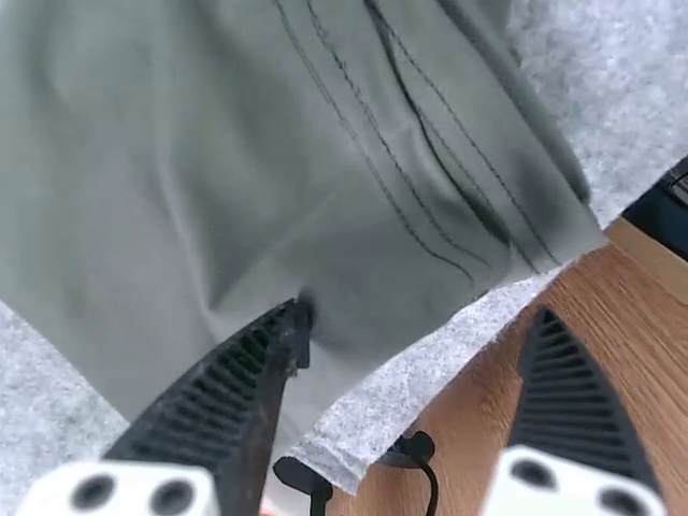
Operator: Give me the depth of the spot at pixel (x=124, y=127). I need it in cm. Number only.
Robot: 14.2
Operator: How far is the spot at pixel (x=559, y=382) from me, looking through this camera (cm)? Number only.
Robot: 9.5
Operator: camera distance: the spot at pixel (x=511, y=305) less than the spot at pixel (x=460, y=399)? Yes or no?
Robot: Yes
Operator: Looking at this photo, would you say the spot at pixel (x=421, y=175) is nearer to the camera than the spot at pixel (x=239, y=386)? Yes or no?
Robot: No
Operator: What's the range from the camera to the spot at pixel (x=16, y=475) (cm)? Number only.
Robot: 22.5
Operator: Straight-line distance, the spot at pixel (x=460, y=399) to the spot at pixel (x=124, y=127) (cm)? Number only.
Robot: 26.7
